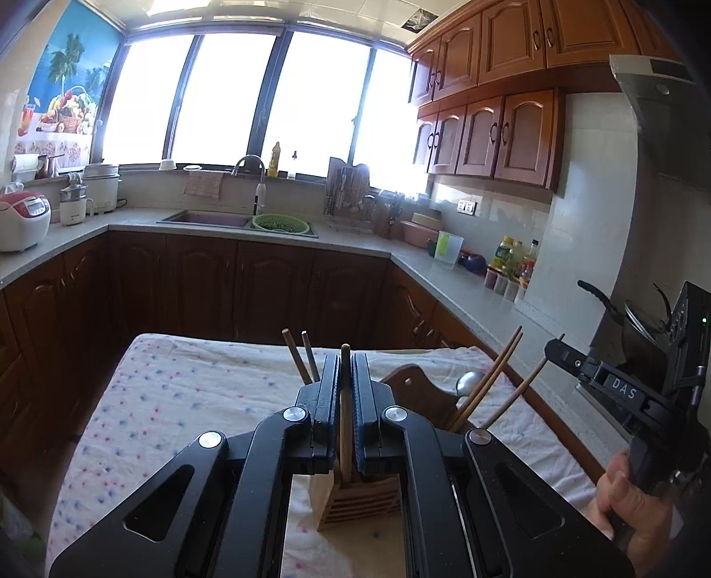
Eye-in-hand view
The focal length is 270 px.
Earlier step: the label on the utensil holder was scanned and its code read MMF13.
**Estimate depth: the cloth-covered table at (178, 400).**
Looks like 1.1 ft.

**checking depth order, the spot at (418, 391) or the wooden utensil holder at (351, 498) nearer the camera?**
The wooden utensil holder is closer to the camera.

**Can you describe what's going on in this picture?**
A black gripper reaches over a holder of chopsticks and utensils on a cloth-covered table in a kitchen with brown wooden cabinets and bright windows.

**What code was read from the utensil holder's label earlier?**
MMF13

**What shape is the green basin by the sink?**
The green basin is round.

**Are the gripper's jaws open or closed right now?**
Closed, or nearly so.

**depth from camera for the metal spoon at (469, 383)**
0.8 ft.

